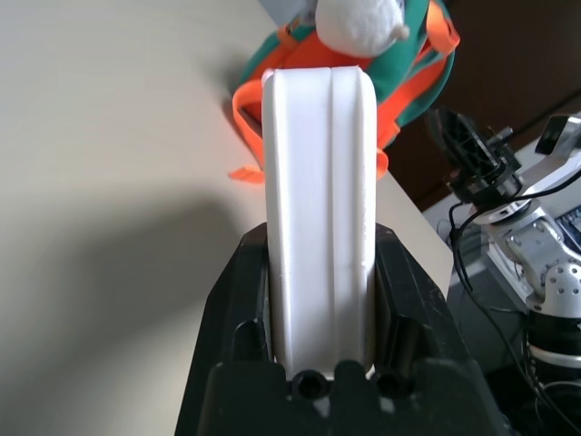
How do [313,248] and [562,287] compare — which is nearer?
[313,248]

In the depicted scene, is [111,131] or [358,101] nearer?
[358,101]

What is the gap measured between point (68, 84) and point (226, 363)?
11.32 inches

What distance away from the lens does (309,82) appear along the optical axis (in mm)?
87

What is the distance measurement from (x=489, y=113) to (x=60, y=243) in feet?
6.83

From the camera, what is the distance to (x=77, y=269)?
7.78 inches

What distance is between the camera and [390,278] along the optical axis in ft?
0.30

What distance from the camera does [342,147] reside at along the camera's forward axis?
0.292ft

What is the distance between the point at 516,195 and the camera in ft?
1.24

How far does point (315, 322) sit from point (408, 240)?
2.048 ft

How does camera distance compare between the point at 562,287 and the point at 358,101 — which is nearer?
the point at 358,101

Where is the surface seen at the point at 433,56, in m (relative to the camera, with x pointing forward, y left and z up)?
(0.420, -0.168, 0.193)

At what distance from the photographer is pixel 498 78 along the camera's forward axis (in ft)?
5.77

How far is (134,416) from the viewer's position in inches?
6.99

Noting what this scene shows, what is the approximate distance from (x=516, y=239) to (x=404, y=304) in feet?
1.27

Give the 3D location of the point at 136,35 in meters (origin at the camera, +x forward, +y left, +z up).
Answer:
(0.379, 0.164, 0.196)

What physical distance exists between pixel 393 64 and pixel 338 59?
0.205 feet

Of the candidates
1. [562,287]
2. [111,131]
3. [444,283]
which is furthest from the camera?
[444,283]

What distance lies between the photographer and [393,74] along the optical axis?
0.41 meters

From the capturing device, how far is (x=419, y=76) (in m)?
0.49

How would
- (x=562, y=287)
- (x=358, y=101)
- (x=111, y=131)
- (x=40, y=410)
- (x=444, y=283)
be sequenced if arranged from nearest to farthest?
(x=358, y=101) → (x=40, y=410) → (x=111, y=131) → (x=562, y=287) → (x=444, y=283)

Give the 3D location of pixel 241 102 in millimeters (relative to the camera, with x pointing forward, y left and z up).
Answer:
(433, 60, 143)

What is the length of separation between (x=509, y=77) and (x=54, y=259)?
2.09 m
